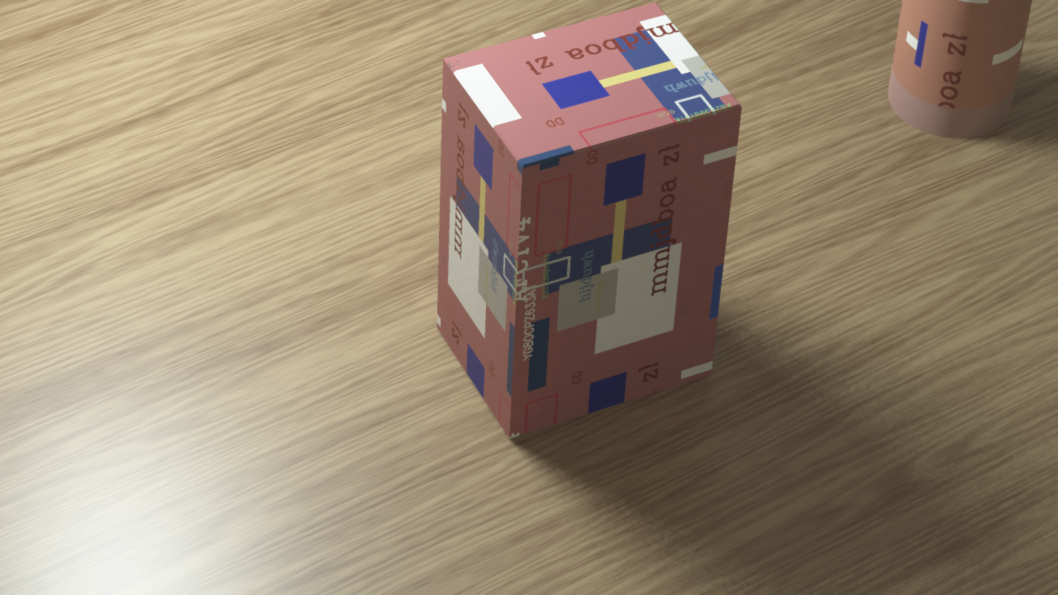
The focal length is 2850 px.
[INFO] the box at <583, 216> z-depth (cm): 95
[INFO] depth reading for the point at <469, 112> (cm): 95
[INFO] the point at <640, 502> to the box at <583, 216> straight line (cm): 11
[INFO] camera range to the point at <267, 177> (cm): 110
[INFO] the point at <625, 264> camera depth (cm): 97
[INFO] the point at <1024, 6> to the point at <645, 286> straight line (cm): 22
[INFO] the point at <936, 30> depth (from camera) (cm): 110
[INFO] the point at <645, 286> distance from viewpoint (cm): 98
